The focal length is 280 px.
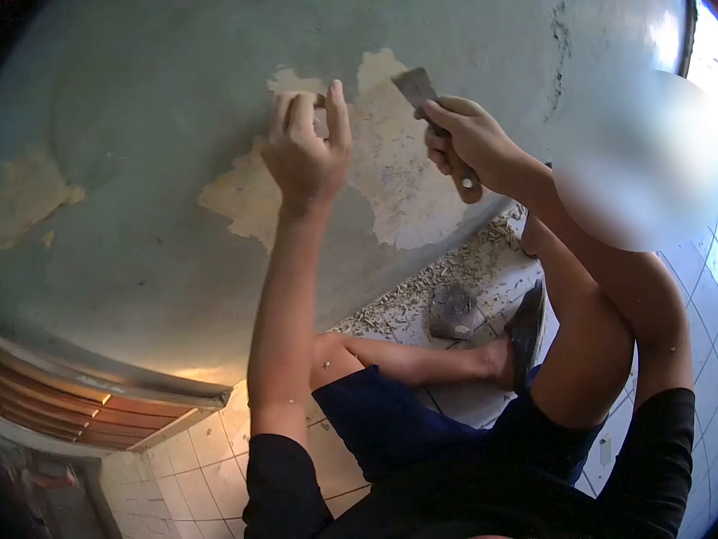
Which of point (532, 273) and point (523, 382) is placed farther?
point (532, 273)

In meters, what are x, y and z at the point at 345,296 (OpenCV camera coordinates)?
(-0.031, 0.063, 0.658)

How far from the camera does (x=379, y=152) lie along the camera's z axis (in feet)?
1.24

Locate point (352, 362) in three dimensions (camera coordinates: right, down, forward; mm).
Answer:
(-14, 191, 547)

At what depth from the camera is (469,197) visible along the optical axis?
0.936ft

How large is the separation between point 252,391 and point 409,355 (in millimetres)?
347

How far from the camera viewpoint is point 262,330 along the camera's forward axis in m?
0.29

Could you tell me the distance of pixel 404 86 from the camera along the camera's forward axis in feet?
0.89

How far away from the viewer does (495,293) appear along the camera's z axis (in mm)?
637

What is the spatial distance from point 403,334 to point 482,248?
0.32m

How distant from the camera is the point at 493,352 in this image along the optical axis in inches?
20.60

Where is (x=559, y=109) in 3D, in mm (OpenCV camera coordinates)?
(479, -391, 452)

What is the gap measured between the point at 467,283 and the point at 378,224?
1.049ft

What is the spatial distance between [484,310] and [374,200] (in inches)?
15.71

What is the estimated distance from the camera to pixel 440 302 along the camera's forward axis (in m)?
0.67

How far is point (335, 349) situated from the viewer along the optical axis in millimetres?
568

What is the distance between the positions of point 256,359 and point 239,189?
0.684 ft

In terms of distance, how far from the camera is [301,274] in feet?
0.96

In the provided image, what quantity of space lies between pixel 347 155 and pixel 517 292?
22.58 inches
